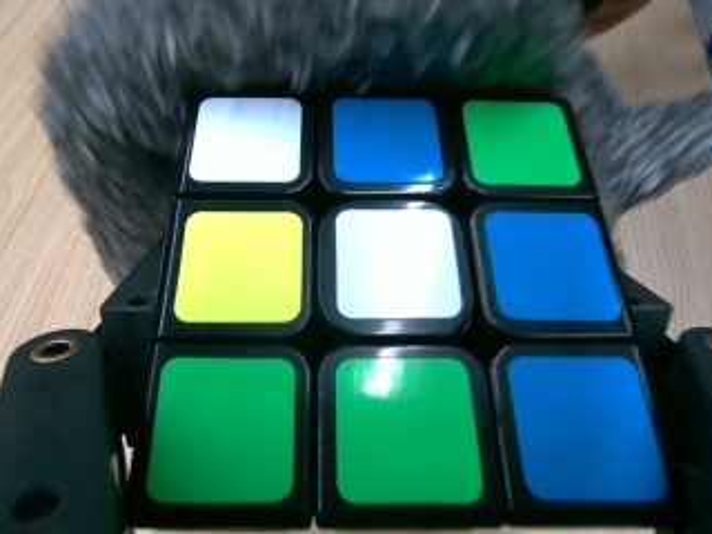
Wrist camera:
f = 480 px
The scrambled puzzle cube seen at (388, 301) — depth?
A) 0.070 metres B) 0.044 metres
A
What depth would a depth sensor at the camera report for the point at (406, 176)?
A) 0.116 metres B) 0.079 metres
B
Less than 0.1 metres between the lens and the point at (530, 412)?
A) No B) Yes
B
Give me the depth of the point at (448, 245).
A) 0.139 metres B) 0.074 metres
B
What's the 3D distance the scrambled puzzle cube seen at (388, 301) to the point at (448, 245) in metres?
0.013 metres
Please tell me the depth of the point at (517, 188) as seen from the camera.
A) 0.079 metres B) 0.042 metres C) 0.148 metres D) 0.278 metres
A
